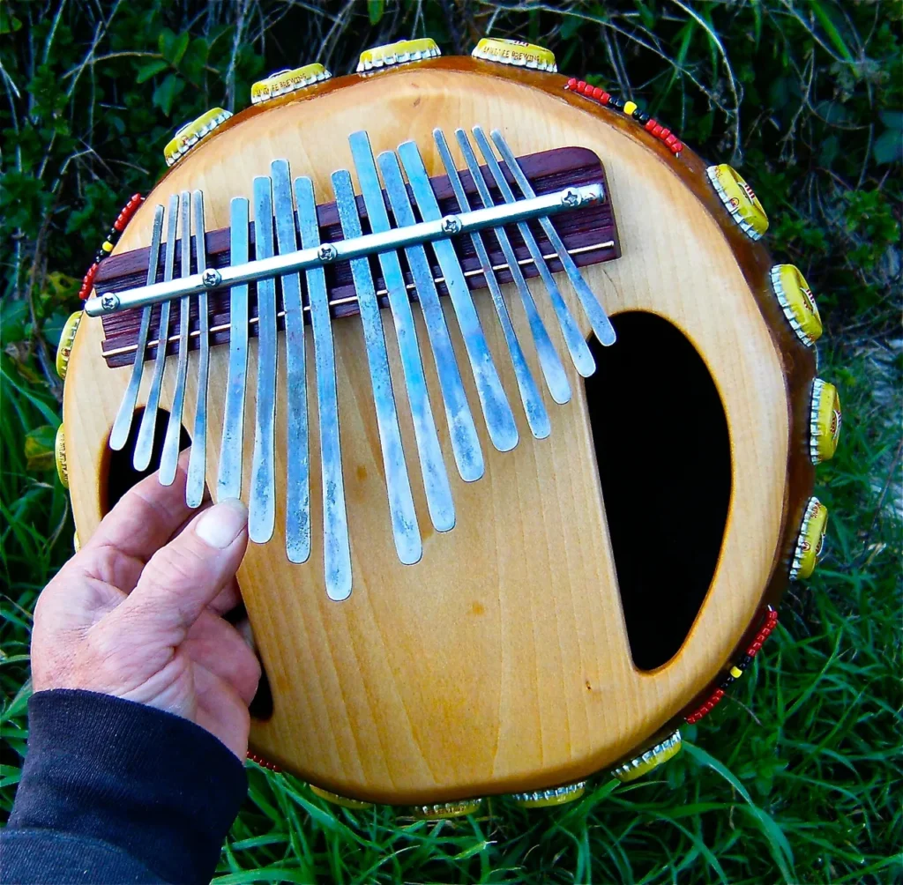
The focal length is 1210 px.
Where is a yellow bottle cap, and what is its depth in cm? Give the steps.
Pixel: (398, 53)
Opposite edges: (358, 63), (437, 46)
Size in pixels = √((437 − 358)² + (63 − 46)²) = 81 px
Physical size ≈ 3.2 cm
Distance from the camera = focal length × physical size ÷ size in pixels = 1210 × 3.2 ÷ 81 = 47.8 cm
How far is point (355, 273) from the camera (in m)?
0.440
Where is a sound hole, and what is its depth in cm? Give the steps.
Pixel: (660, 478)
Opposite edges: (651, 316), (667, 659)
Size in pixels = √((667 − 651)² + (659 − 316)²) = 343 px
Physical size ≈ 13.8 cm
Distance from the camera = focal length × physical size ÷ size in pixels = 1210 × 13.8 ÷ 343 = 48.7 cm
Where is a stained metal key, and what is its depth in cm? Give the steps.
Pixel: (327, 405)
Opposite edges: (305, 178), (341, 597)
Size in pixels = √((341 − 305)² + (597 − 178)²) = 421 px
Physical size ≈ 15.2 cm
Distance from the camera = focal length × physical size ÷ size in pixels = 1210 × 15.2 ÷ 421 = 43.7 cm
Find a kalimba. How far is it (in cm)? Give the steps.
Pixel: (464, 418)
Opposite edges: (220, 109), (691, 722)
Size in pixels = √((691 − 220)² + (722 − 109)²) = 773 px
Physical size ≈ 29.5 cm
Distance from the camera = focal length × physical size ÷ size in pixels = 1210 × 29.5 ÷ 773 = 46.2 cm
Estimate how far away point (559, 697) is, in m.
0.466
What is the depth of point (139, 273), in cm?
46.3
